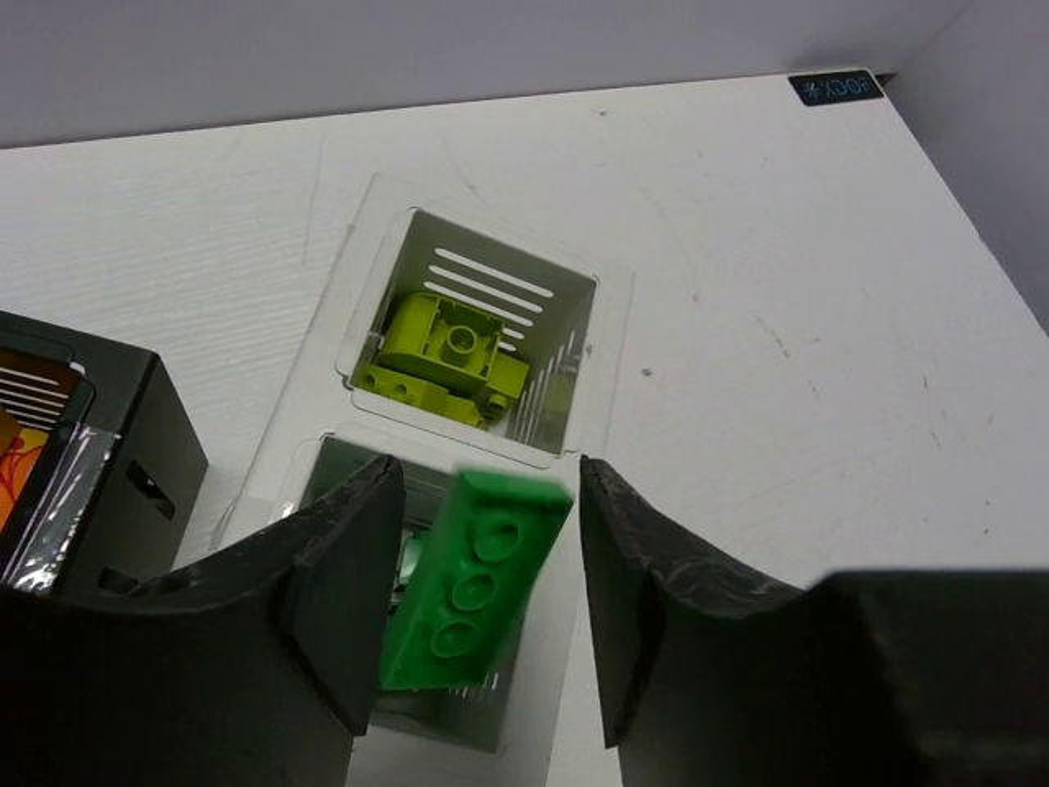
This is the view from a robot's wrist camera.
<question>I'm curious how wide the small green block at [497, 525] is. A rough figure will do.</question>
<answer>3 cm.</answer>
